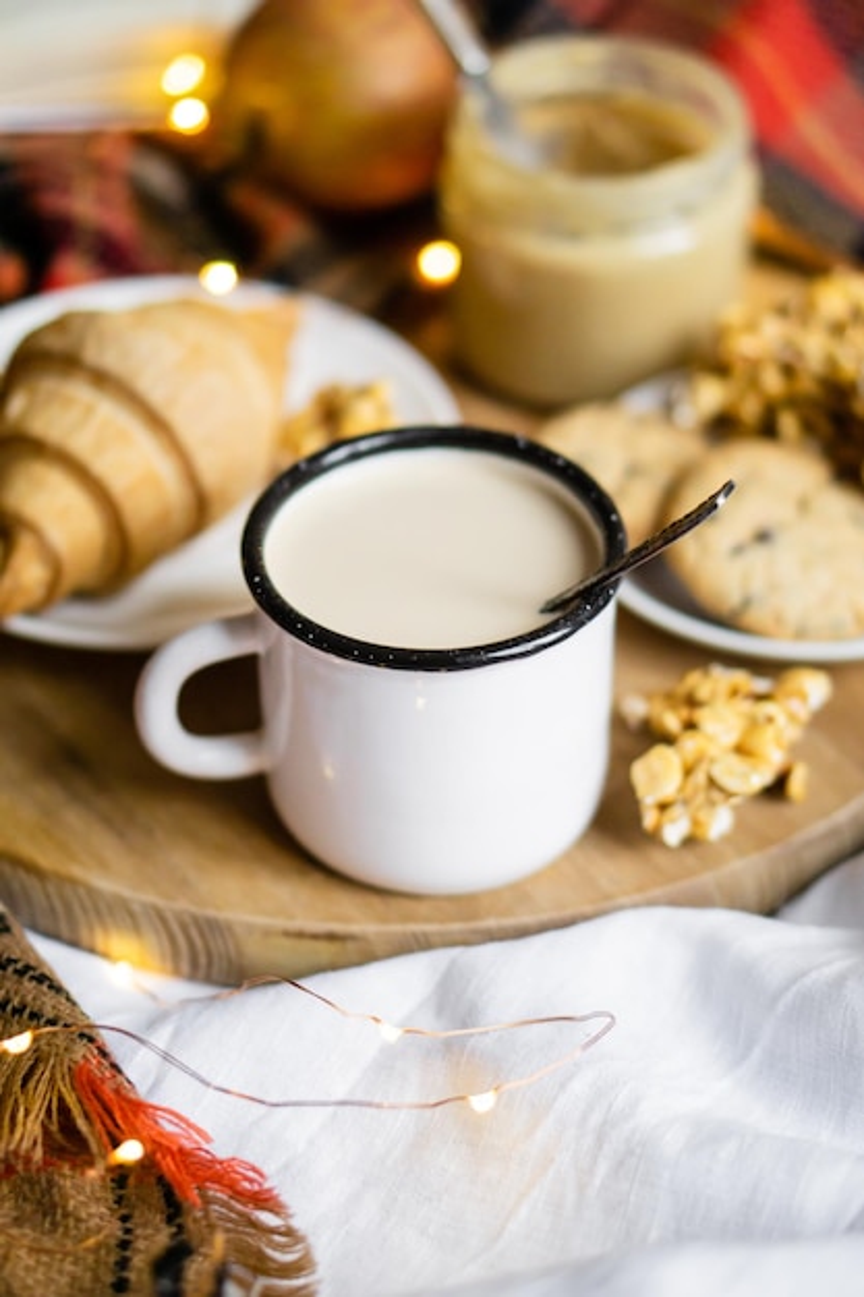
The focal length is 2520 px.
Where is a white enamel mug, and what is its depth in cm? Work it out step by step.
Location: (413, 709)
Endpoints: (139, 717), (612, 688)
Size in pixels = sqrt((612 - 139)^2 + (717 - 688)^2) = 474 px
True size: about 10.2 cm
Distance from the camera = focal length * true size / size in pixels = 2520 * 10.2 / 474 = 54.2 cm
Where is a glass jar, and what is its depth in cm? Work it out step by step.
Location: (597, 218)
Endpoints: (527, 400), (659, 44)
Size in pixels = sqrt((659 - 527)^2 + (400 - 44)^2) = 380 px
True size: about 10.5 cm
Distance from the camera = focal length * true size / size in pixels = 2520 * 10.5 / 380 = 69.6 cm
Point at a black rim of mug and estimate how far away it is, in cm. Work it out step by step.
Location: (415, 442)
Endpoints: (241, 558), (622, 533)
Size in pixels = sqrt((622 - 241)^2 + (558 - 533)^2) = 382 px
True size: about 8.2 cm
Distance from the camera = focal length * true size / size in pixels = 2520 * 8.2 / 382 = 54.1 cm
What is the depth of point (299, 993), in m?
0.554
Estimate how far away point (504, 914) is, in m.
0.563
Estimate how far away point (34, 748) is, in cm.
60.7
